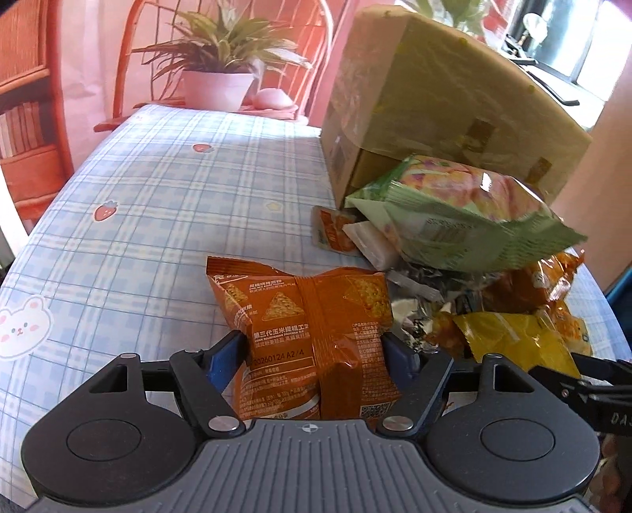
Q: At what distance from the camera does the checked table located at (158,205) appear? (Unit: cm) Round it. Leave out the unit.
A: 26
Q: Report the point-to-point distance between the cardboard box located at (431,103) and the checked table located at (158,205). (Unit: cm) Round it. Leave out the unit.
A: 27
Q: What's the range from the camera to the orange chip bag located at (312,336)? (Unit: cm) Round it. Leave out the unit.
A: 14
Q: Depth of the green bag located at (458,213) from the viewer? (Unit: cm) Round it. Leave out the unit.
A: 14
Q: Estimate the real-world distance between the green bag located at (458,213) and the orange chip bag located at (312,336). (Unit: cm) Round it. Leave out the unit.
A: 10
Q: which one closer to camera, the spot at (253,258) or the spot at (333,287)?
A: spot at (333,287)
Q: Tell me which of the spot at (442,224) and the cardboard box located at (431,103) sits nearer to the lens.
A: spot at (442,224)
